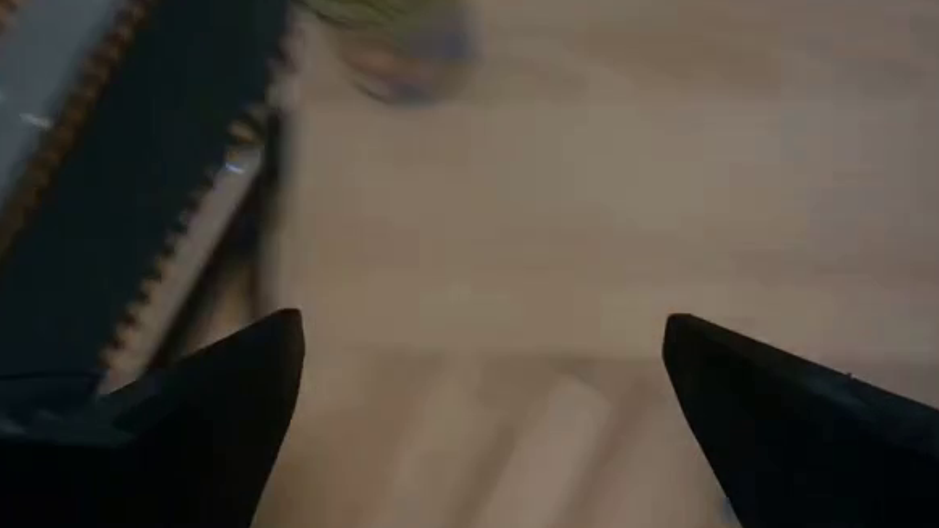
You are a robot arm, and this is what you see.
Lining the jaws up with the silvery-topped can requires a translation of 2.8 centimetres left and 5.5 centimetres up.
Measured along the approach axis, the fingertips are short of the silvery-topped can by 14.0 centimetres.
